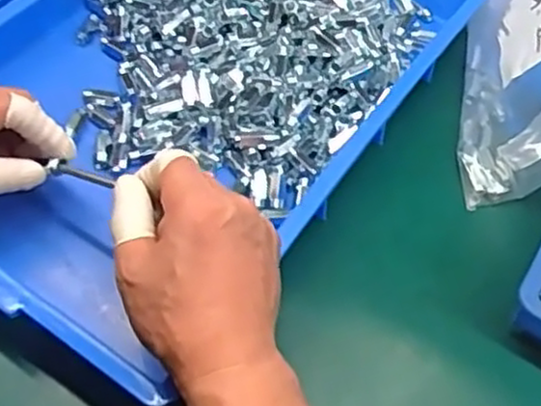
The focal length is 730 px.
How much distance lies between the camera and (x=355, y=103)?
55.0cm

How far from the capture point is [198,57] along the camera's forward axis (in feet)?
1.819

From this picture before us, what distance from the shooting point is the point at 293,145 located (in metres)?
0.526

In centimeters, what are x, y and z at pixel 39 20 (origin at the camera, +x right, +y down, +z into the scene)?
(-18.1, -14.3, 57.5)

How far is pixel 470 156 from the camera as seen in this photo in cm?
53.9

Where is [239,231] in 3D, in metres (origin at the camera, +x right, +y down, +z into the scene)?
(-0.016, 0.014, 0.391)

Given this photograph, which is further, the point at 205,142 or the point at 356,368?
the point at 205,142

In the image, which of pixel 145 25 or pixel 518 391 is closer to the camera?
pixel 518 391

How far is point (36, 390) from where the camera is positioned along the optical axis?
0.460 meters

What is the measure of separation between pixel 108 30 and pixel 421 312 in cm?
33.1

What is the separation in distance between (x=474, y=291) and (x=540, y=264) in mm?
58

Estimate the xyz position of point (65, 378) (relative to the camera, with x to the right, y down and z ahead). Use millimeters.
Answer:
(-121, 103, 463)

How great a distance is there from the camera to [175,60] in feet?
1.856

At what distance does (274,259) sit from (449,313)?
14.0cm

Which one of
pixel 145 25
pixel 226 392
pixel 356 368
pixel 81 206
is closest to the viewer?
pixel 226 392

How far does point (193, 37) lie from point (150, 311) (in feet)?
0.856

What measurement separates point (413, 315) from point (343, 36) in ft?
0.720

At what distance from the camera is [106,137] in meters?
0.534

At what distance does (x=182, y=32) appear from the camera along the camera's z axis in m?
0.570

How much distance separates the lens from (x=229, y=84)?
54.7cm

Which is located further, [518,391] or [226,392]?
[518,391]

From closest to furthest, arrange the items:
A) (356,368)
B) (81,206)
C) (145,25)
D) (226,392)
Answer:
1. (226,392)
2. (356,368)
3. (81,206)
4. (145,25)

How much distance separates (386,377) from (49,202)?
9.78 inches
